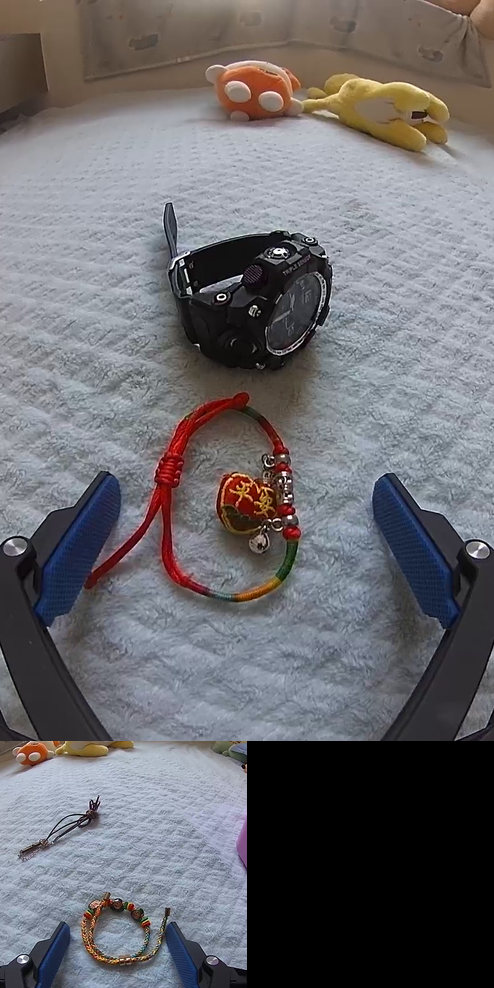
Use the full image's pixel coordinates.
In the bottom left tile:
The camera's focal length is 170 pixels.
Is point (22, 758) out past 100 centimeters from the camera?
no
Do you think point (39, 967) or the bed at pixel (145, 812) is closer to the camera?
point (39, 967)
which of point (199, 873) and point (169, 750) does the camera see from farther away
point (169, 750)
